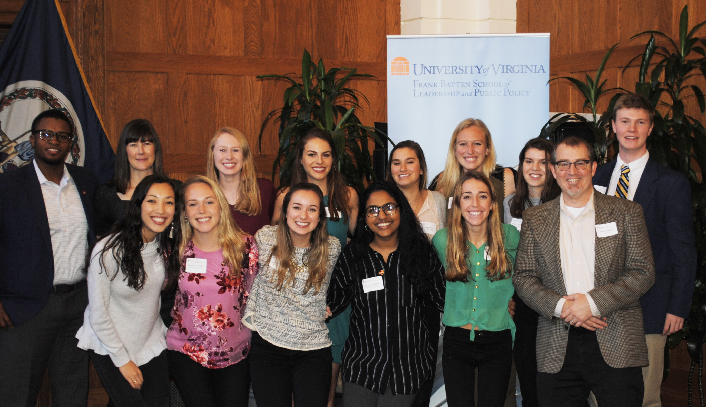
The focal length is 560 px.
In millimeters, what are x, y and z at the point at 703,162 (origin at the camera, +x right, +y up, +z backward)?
(2046, 243, -3268)

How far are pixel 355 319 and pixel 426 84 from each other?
7.69 ft

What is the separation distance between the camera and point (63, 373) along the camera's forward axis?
2.78 meters

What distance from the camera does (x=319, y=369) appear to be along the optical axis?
2541 millimetres

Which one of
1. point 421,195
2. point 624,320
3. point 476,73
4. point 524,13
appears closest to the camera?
point 624,320

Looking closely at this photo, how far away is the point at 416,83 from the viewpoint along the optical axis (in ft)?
14.3

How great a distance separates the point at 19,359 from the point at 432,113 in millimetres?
3127

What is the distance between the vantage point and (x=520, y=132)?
428cm

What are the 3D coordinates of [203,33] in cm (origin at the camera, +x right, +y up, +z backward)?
(-131, 150, -491)

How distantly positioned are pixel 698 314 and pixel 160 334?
3.10 metres

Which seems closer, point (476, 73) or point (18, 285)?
point (18, 285)

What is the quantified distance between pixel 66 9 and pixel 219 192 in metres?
2.91

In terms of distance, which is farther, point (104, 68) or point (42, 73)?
point (104, 68)

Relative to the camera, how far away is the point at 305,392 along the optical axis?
2500 millimetres

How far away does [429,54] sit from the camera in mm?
4348

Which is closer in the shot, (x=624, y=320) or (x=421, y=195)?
(x=624, y=320)

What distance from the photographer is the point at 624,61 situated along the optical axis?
4574mm

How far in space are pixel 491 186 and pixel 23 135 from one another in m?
3.02

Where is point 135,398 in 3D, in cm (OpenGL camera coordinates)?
(-98, -89, -253)

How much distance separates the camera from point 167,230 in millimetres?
2756

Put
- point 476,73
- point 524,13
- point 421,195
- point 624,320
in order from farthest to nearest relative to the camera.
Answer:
point 524,13 > point 476,73 > point 421,195 > point 624,320

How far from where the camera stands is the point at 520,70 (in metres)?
4.28

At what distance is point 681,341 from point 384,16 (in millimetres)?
3801
